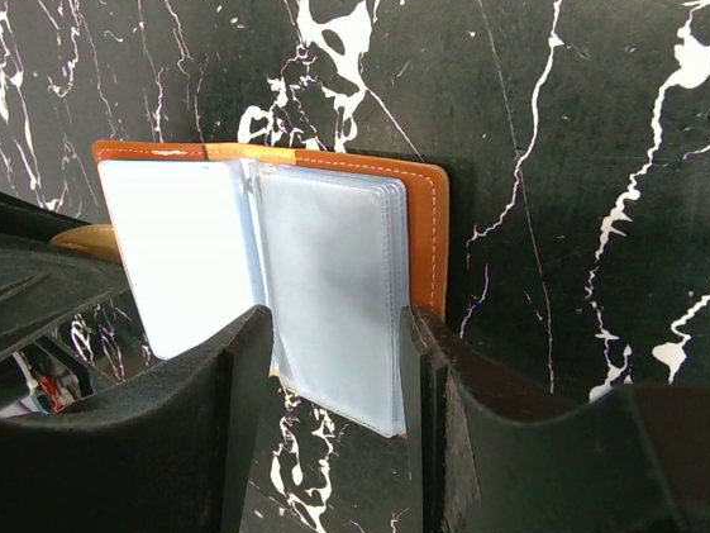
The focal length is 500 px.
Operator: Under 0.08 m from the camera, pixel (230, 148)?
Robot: No
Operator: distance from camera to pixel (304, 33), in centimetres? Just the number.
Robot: 15.2
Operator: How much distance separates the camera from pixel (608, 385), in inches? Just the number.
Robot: 5.4
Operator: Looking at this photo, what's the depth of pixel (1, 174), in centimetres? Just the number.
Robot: 33.9
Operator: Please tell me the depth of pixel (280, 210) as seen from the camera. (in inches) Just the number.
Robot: 6.4
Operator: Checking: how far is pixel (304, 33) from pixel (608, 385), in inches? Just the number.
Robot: 5.4
